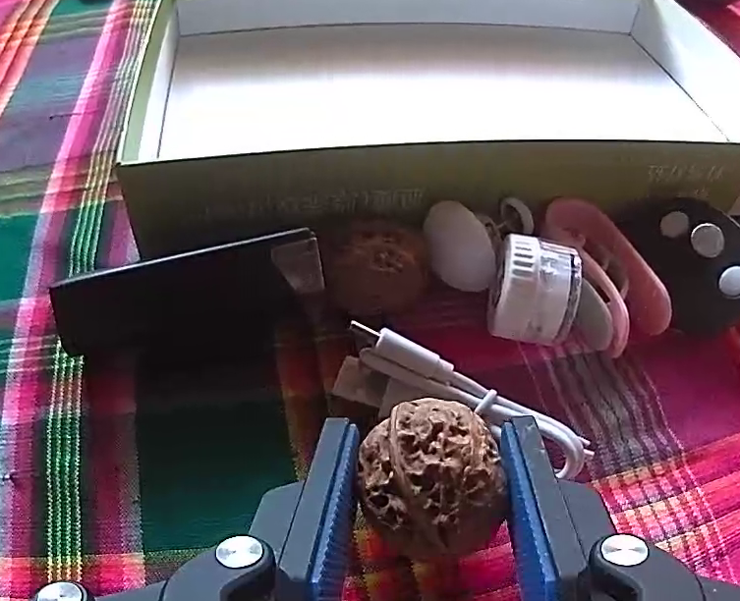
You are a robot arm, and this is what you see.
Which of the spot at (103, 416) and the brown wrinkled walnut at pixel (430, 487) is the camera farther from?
Looks like the spot at (103, 416).
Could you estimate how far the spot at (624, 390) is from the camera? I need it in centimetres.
About 15.0 centimetres from the camera.
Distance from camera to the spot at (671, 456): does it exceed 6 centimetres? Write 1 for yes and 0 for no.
1
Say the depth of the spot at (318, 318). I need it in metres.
Estimated at 0.160 metres.
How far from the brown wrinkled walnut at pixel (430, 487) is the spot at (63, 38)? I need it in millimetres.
My estimate is 278 millimetres.
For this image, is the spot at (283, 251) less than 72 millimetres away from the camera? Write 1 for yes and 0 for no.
0
